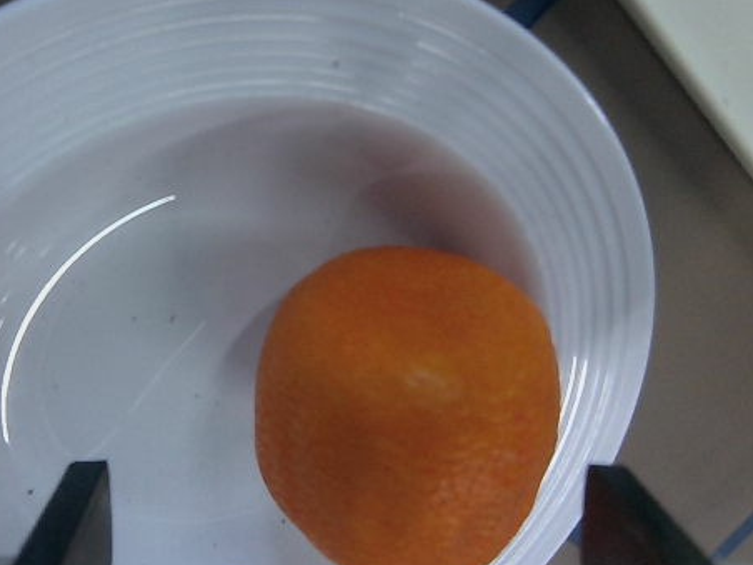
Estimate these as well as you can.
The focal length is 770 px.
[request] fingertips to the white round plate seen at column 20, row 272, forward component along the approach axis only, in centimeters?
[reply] about 1.4 cm
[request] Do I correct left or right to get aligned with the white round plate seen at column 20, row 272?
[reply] left
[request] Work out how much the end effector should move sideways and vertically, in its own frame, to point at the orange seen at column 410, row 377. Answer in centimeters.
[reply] right 1.5 cm and up 2.2 cm
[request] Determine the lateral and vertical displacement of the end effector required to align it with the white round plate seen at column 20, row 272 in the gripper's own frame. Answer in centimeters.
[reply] left 6.9 cm and up 4.3 cm
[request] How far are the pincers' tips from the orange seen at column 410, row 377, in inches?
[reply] about 1.1 in
